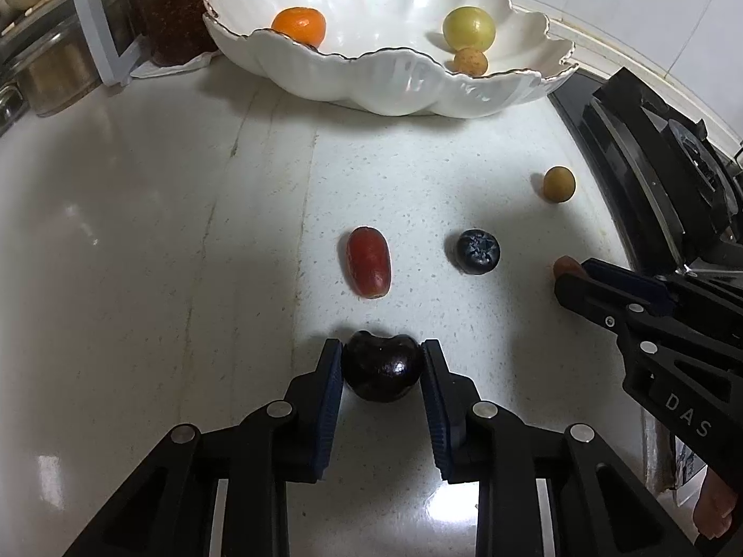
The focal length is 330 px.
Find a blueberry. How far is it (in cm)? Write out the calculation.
Location: (478, 248)
Edge pixels: (477, 229), (477, 274)
Span in the image = 274 − 229 = 45 px
Real span ≈ 2.1 cm
Distance from the camera = focal length × real span / span in the image = 330 × 2.1 / 45 = 15.4 cm
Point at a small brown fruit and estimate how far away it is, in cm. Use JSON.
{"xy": [469, 61], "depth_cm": 21.1}
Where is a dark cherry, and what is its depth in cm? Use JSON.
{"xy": [380, 368], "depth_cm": 10.7}
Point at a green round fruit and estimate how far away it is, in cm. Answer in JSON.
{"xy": [469, 28], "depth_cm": 21.5}
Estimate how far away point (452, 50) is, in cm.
24.7
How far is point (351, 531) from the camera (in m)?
0.10
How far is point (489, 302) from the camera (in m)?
0.15
